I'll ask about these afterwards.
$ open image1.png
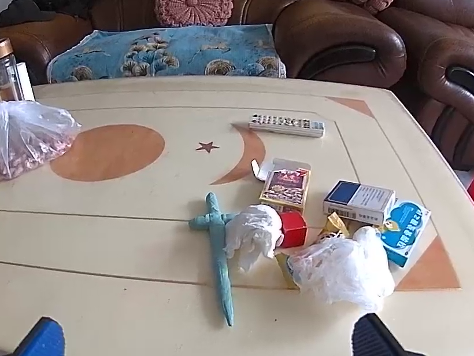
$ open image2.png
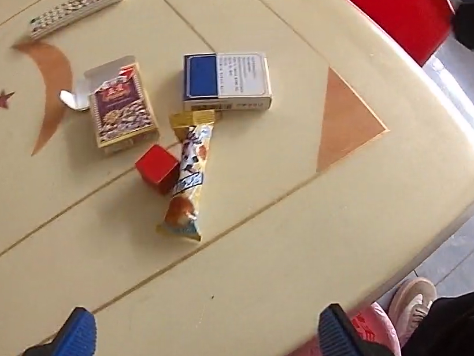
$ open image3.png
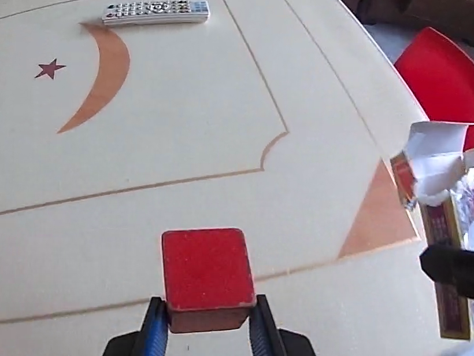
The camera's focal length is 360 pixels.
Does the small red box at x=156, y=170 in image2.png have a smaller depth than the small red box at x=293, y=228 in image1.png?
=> Yes.
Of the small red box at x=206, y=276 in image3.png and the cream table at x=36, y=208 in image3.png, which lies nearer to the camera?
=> small red box
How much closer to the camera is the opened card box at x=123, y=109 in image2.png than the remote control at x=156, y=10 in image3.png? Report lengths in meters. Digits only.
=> 0.072
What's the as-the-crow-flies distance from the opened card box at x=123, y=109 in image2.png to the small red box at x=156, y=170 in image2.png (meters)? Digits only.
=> 0.083
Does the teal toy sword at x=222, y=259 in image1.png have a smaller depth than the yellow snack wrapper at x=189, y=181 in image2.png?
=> No.
